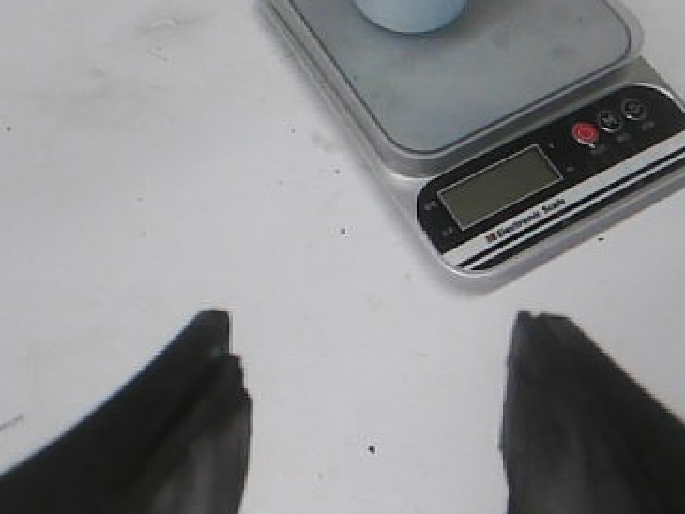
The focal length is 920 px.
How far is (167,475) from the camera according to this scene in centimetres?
8.9

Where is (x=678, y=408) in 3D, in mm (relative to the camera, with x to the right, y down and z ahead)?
(137, 61, 379)

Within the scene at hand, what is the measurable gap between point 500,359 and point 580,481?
0.965 ft

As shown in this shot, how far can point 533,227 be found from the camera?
1.288ft

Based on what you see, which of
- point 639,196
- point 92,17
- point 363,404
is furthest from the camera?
point 92,17

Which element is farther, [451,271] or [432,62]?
[432,62]

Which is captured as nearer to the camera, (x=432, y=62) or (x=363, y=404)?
(x=363, y=404)

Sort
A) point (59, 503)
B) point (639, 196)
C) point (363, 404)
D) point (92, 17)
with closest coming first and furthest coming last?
point (59, 503) → point (363, 404) → point (639, 196) → point (92, 17)

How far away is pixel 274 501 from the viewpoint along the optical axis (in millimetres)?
362

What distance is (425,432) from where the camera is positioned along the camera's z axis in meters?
0.374

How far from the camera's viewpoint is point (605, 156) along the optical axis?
0.407 m

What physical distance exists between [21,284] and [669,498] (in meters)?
0.359

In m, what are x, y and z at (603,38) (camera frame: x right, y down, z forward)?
(0.122, -0.102, 0.419)

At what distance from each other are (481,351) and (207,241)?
0.420 feet

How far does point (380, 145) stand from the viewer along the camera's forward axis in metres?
0.396

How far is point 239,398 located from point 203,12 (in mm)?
382

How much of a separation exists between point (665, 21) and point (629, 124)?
0.092 meters

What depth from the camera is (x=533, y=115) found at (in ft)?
1.328

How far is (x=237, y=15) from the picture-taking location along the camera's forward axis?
0.466 m

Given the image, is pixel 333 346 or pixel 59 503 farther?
pixel 333 346

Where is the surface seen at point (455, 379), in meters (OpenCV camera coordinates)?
(0.046, 0.050, 0.383)

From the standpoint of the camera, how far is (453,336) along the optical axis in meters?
0.391

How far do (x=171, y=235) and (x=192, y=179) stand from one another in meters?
0.030
